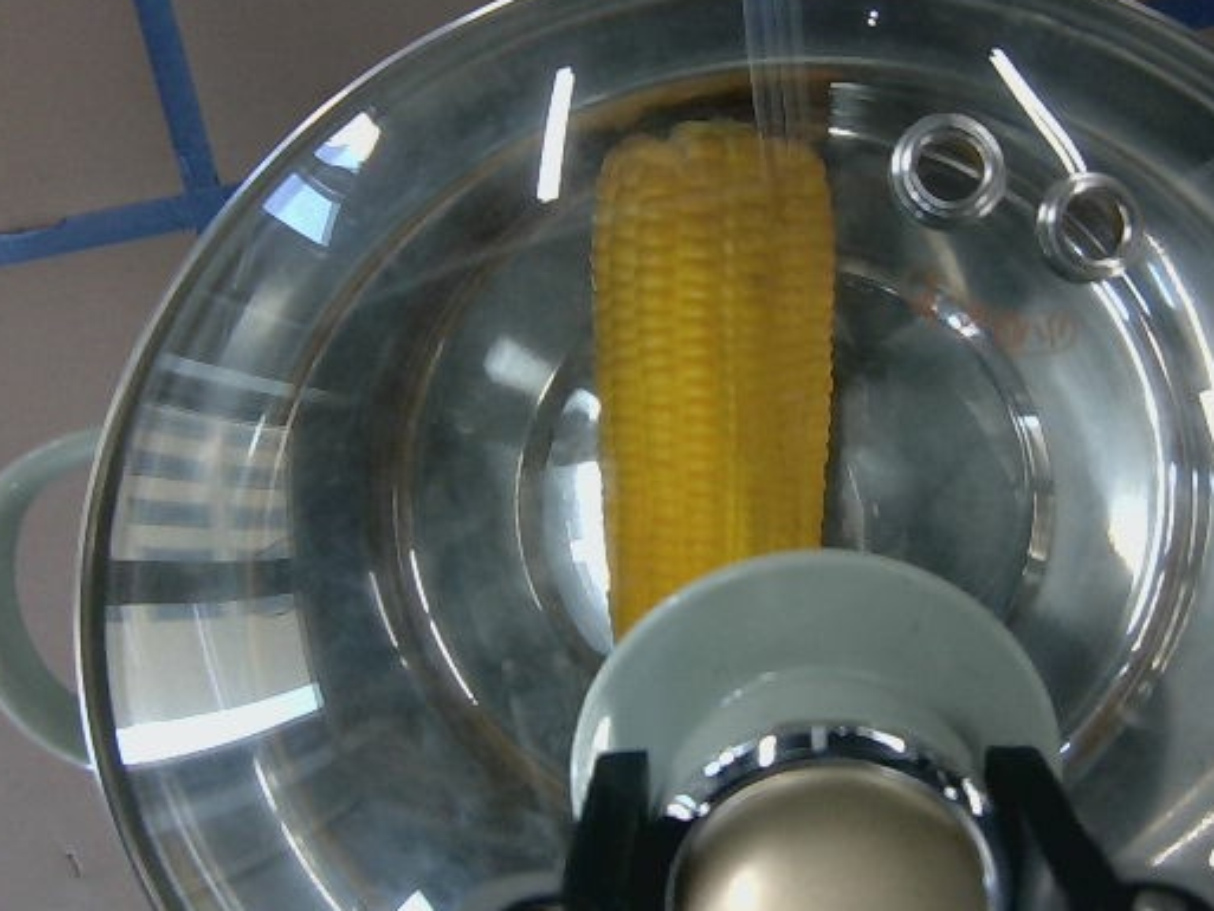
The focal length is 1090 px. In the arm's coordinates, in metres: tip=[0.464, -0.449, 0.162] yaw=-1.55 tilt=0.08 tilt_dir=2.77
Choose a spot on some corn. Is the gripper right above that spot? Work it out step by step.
Corn: at (708, 384)
Where the gripper would land: (817, 808)
Error right in the image ≈ -0.018 m
Error up in the image ≈ 0.052 m
Image right, in the arm's axes = (cos(yaw), sin(yaw)) = (cos(-1.55), sin(-1.55)) = (0.021, -1.000)
Image up, in the arm's axes = (-sin(yaw), cos(yaw)) = (1.000, 0.021)
Move = error right × image right + error up × image up = -0.018 × (0.021, -1.000) + 0.052 × (1.000, 0.021) = (0.052, 0.019) m
Target = tip + move = (0.464, -0.449) + (0.052, 0.019) = (0.516, -0.430) m
Distance to move = √(0.052² + 0.019²) = 0.055 m
Lined up (within 0.02 m)? 0.055 ≥ 0.02, so no
